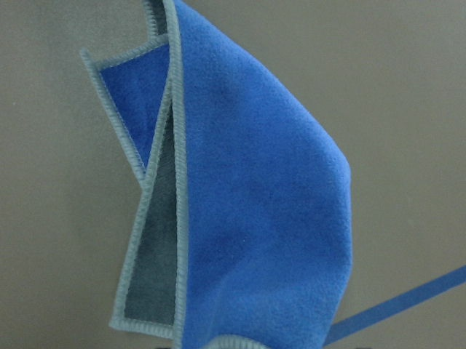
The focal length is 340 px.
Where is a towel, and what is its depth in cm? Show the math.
Pixel: (237, 263)
Edges: (140, 184), (347, 162)
Span in the image = sqrt((347 - 140)^2 + (184 - 162)^2) = 208 px
Physical span ≈ 11.9 cm
Depth = focal length * physical span / span in the image = 340 * 11.9 / 208 = 19.5 cm
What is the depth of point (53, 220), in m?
0.201
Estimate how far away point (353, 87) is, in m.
0.228
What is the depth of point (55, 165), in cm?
20.4
